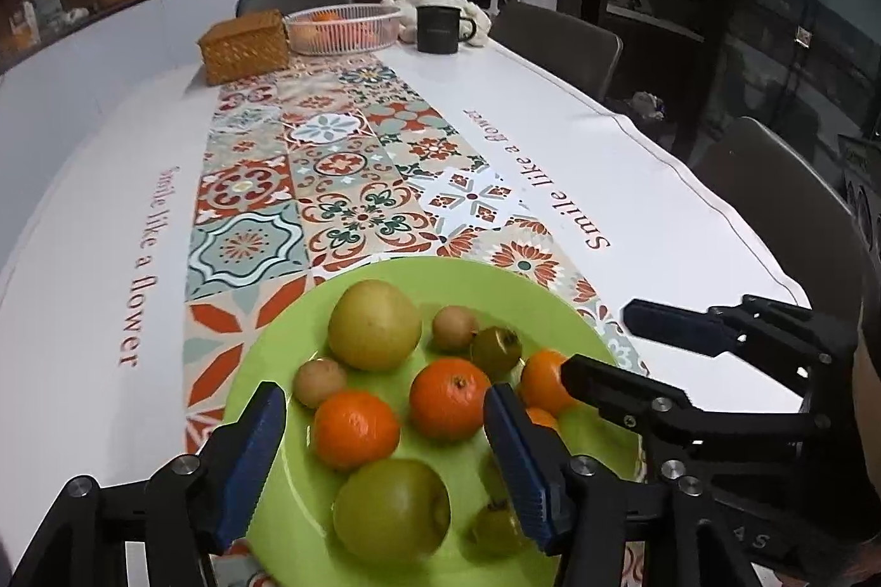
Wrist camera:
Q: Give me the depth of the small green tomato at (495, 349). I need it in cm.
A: Maybe 19.0 cm.
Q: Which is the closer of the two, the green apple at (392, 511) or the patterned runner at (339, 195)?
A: Should be the green apple.
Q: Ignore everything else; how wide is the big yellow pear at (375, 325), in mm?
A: It's about 47 mm across.
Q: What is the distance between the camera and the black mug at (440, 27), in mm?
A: About 609 mm from the camera.
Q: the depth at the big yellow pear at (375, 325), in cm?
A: About 19.2 cm from the camera.
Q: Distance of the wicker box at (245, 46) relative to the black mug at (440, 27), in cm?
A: Best guess: 36.0 cm.
